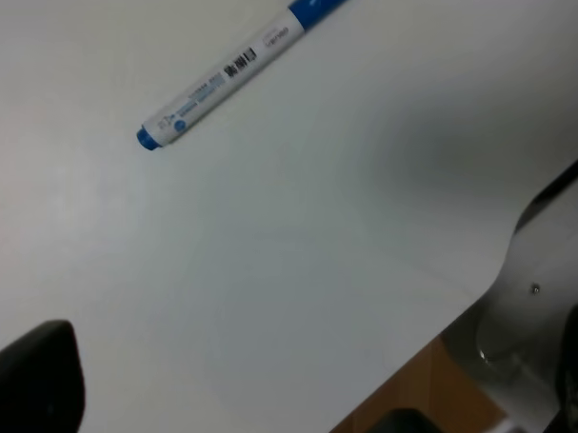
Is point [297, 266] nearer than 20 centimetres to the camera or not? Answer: No.
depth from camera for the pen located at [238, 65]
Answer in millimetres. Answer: 300
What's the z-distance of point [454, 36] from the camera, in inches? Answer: 12.2
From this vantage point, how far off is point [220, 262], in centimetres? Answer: 33.2
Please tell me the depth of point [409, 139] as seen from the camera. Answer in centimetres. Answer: 31.8
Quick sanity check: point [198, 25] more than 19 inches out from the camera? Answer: No.
